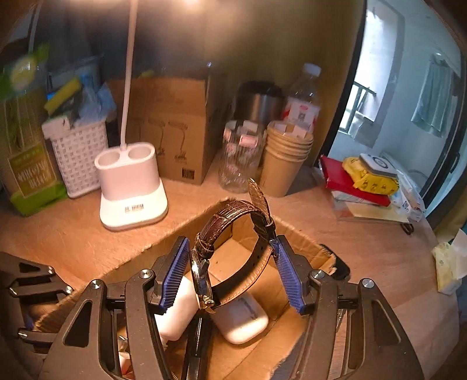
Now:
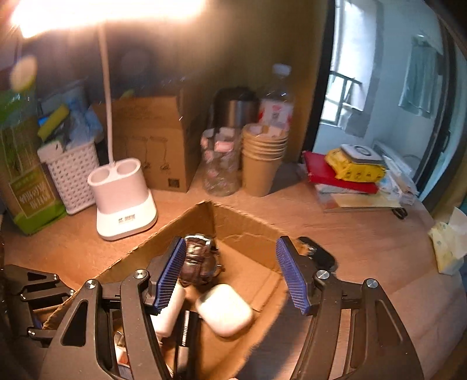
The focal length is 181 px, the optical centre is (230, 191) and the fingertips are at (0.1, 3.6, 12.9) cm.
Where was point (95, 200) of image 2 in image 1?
[101, 184]
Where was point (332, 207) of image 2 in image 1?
[346, 216]
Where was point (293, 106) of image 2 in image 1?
[319, 108]
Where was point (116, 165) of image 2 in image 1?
[128, 148]
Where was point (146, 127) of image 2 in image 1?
[165, 111]
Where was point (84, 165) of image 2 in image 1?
[91, 146]
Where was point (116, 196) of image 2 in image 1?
[125, 183]
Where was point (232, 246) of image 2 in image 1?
[249, 249]
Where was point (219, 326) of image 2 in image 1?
[231, 334]
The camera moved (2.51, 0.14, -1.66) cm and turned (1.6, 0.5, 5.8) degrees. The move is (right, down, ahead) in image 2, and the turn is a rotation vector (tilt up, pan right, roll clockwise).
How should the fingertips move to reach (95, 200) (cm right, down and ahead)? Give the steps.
Same point in image 1: (101, 184)
Lens distortion: too large to triangulate
Estimated depth ~ 22.2 cm
Right of the camera ~ -20.9 cm
Down from the camera ~ 1.4 cm
Offset = (right, down, depth) - fingertips = (-20.9, 1.4, 22.2) - (0.1, 3.6, 12.9) = (-21.0, -2.2, 9.3) cm
Between the fingers? no
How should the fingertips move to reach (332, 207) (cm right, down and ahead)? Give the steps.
Same point in image 1: (346, 216)
Lens distortion: too large to triangulate
Estimated depth ~ 29.9 cm
Right of the camera ~ 19.1 cm
Down from the camera ~ 3.1 cm
Offset = (right, down, depth) - fingertips = (19.1, 3.1, 29.9) - (0.1, 3.6, 12.9) = (19.0, -0.5, 17.0) cm
Between the fingers? no
